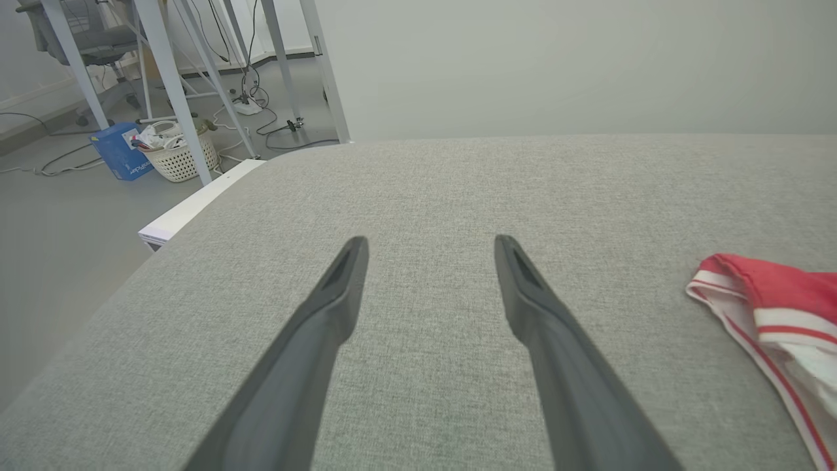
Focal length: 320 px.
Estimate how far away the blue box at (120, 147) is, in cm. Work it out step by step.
Physical span ~ 23.0 cm
Opposite edges: (111, 126), (134, 179)
Apparent span = sqrt((134 - 111)**2 + (179 - 126)**2) = 58 px
Distance = focal length * physical span / apparent span = 320 * 23.0 / 58 = 126.9 cm
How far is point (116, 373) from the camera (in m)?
0.200
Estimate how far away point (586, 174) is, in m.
0.294
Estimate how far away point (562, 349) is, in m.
0.067
